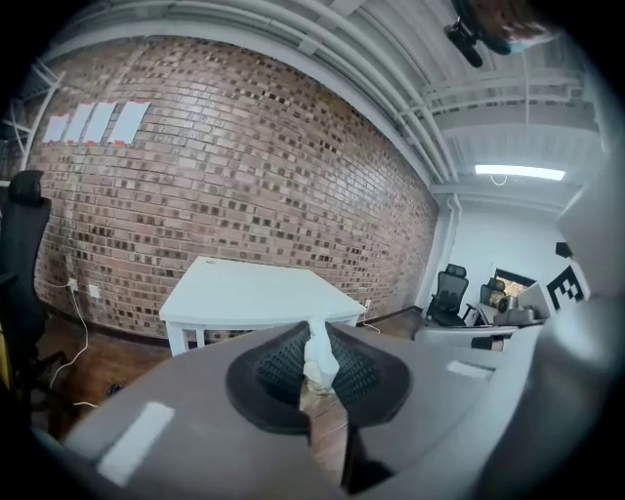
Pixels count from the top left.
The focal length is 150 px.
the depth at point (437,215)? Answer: 2.58 m
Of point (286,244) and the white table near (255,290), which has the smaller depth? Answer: The white table near (255,290)
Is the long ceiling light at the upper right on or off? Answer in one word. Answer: On
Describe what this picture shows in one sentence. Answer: A fisheye view from a gripper holding a crumpled-looking white item shows a room with a brick wall, a white table and black office chairs.
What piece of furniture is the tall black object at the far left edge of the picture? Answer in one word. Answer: Chair
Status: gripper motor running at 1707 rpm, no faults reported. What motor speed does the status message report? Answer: The gripper motor is running at 1707 rpm.
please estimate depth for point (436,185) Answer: 2.09 m
